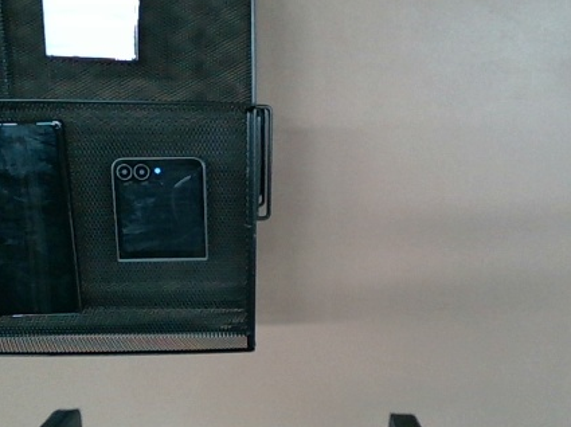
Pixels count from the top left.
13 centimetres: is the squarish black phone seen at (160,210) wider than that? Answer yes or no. no
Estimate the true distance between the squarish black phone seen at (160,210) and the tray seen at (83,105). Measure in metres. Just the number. 0.097
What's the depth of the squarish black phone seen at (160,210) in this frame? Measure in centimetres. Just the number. 40.6
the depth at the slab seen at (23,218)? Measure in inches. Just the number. 15.9
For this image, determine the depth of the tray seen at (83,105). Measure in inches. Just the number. 15.3
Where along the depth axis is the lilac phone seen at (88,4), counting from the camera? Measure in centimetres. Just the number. 42.3
